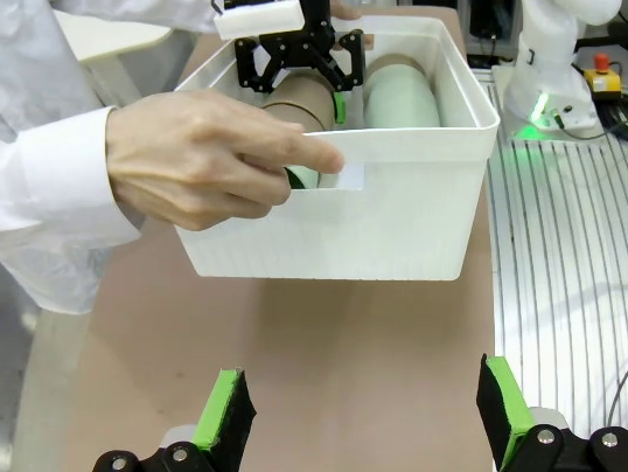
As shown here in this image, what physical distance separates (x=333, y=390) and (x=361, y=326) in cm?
9.0

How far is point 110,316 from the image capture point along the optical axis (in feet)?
1.97

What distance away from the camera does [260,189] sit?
25.4 cm

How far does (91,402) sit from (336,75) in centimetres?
55.4

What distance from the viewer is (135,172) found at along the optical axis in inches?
9.27

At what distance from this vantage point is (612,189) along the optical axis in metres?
0.71

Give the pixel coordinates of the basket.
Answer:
(390, 217)

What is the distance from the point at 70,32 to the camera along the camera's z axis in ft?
3.82

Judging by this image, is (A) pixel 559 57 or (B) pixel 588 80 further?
(B) pixel 588 80

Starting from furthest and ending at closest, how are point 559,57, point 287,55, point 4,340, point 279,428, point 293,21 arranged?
point 4,340 > point 559,57 > point 279,428 > point 287,55 > point 293,21

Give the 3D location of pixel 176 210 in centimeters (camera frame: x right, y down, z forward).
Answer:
(-8.3, -1.5, 24.7)

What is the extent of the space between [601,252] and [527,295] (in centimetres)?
18.4

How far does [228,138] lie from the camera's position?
0.23 m

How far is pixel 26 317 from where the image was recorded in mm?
1629

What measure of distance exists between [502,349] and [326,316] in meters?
0.30

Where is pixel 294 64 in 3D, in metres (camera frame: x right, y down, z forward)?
(-0.020, -0.178, 0.417)

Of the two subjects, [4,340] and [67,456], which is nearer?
[67,456]

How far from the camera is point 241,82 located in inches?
17.45
